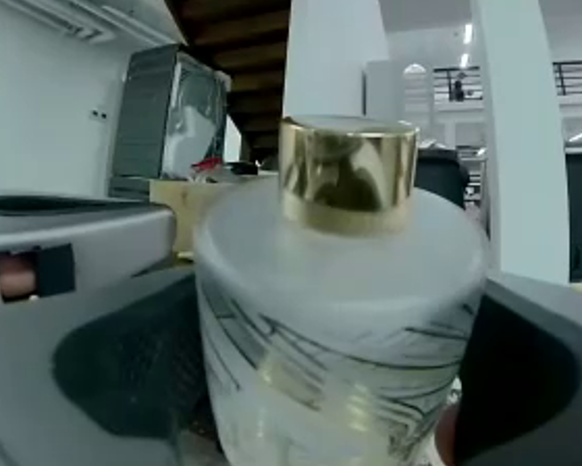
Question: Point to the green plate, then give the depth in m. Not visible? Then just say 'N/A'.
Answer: N/A

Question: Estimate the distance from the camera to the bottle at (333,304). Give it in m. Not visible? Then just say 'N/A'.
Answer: 0.06 meters

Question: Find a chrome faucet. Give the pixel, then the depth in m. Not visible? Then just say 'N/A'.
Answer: N/A

